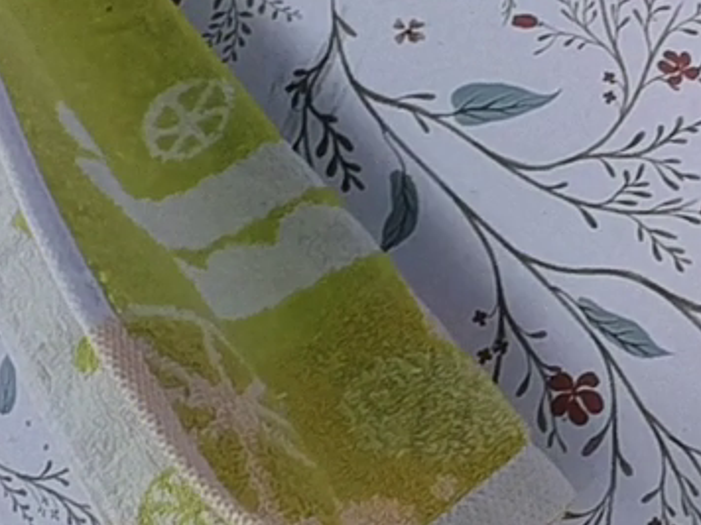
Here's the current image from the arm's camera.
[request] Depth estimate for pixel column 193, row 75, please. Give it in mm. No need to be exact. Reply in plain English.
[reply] About 211 millimeters from the camera.
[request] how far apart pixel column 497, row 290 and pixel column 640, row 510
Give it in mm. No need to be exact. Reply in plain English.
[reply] That's roughly 75 millimeters.
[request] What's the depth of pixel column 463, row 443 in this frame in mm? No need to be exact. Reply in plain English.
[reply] I'd say 168 millimeters.
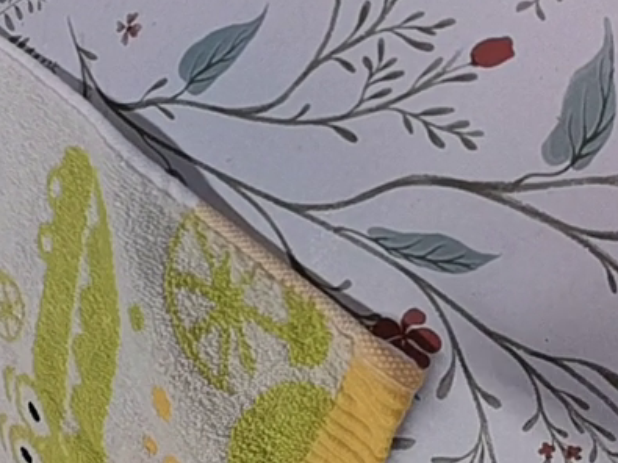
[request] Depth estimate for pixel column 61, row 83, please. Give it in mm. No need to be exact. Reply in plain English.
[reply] About 172 millimeters from the camera.
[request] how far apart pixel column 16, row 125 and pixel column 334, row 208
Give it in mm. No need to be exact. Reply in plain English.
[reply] That's roughly 143 millimeters.
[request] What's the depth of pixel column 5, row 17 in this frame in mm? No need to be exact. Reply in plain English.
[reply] I'd say 192 millimeters.
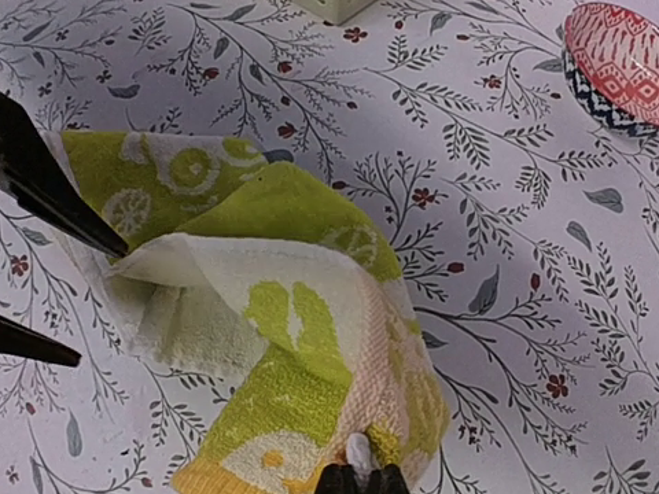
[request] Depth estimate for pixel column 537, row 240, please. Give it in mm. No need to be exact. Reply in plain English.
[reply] About 268 millimeters from the camera.
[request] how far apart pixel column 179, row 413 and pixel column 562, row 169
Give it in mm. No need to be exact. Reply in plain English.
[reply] That's roughly 283 millimeters.
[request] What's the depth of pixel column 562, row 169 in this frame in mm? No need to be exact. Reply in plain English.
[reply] I'd say 286 millimeters.
